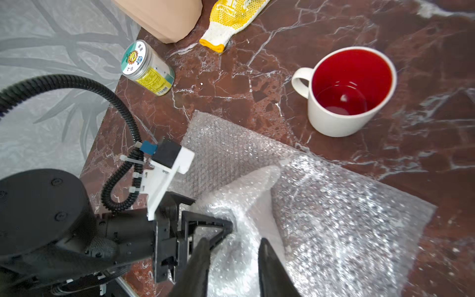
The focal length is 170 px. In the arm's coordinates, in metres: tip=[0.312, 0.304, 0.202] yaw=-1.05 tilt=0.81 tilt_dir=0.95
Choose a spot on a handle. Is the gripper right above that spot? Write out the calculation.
Handle: at (304, 73)
Going straight down, the gripper lands at: (280, 213)
Error right in the picture ≈ 0.052 m
Error up in the picture ≈ 0.179 m
Picture right, in the arm's axes = (cos(yaw), sin(yaw)) = (cos(-1.05), sin(-1.05)) = (0.498, -0.867)
Picture up, in the arm's axes = (-sin(yaw), cos(yaw)) = (0.867, 0.498)
Move = error right × picture right + error up × picture up = 0.052 × (0.498, -0.867) + 0.179 × (0.867, 0.498) = (0.181, 0.044) m
Target = tip + move = (0.312, 0.304) + (0.181, 0.044) = (0.493, 0.348) m
Distance to move = √(0.181² + 0.044²) = 0.186 m
Lined up (within 0.02 m)? 0.186 ≥ 0.02, so no
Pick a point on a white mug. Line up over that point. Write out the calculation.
White mug: at (358, 68)
Going straight down, the gripper lands at: (280, 213)
Error right in the picture ≈ 0.116 m
Error up in the picture ≈ 0.174 m
Picture right, in the arm's axes = (cos(yaw), sin(yaw)) = (cos(-1.05), sin(-1.05)) = (0.498, -0.867)
Picture up, in the arm's axes = (-sin(yaw), cos(yaw)) = (0.867, 0.498)
Move = error right × picture right + error up × picture up = 0.116 × (0.498, -0.867) + 0.174 × (0.867, 0.498) = (0.209, -0.014) m
Target = tip + move = (0.312, 0.304) + (0.209, -0.014) = (0.521, 0.290) m
Distance to move = √(0.209² + (-0.014)²) = 0.209 m
Lined up before the move (within 0.02 m)? 0.209 ≥ 0.02, so no
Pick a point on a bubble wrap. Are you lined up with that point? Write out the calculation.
Bubble wrap: at (350, 224)
Going straight down, the gripper lands at: (280, 213)
Error right in the picture ≈ 0.092 m
Error up in the picture ≈ -0.009 m
Picture right, in the arm's axes = (cos(yaw), sin(yaw)) = (cos(-1.05), sin(-1.05)) = (0.498, -0.867)
Picture up, in the arm's axes = (-sin(yaw), cos(yaw)) = (0.867, 0.498)
Move = error right × picture right + error up × picture up = 0.092 × (0.498, -0.867) + (-0.009) × (0.867, 0.498) = (0.038, -0.084) m
Target = tip + move = (0.312, 0.304) + (0.038, -0.084) = (0.350, 0.220) m
Distance to move = √(0.038² + (-0.084)²) = 0.092 m
Lined up (within 0.02 m)? 0.092 ≥ 0.02, so no
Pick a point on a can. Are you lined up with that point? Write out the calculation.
Can: at (146, 68)
Going straight down, the gripper lands at: (280, 213)
Error right in the picture ≈ -0.252 m
Error up in the picture ≈ 0.269 m
Picture right, in the arm's axes = (cos(yaw), sin(yaw)) = (cos(-1.05), sin(-1.05)) = (0.498, -0.867)
Picture up, in the arm's axes = (-sin(yaw), cos(yaw)) = (0.867, 0.498)
Move = error right × picture right + error up × picture up = -0.252 × (0.498, -0.867) + 0.269 × (0.867, 0.498) = (0.108, 0.352) m
Target = tip + move = (0.312, 0.304) + (0.108, 0.352) = (0.420, 0.656) m
Distance to move = √(0.108² + 0.352²) = 0.368 m
Lined up (within 0.02 m)? 0.368 ≥ 0.02, so no
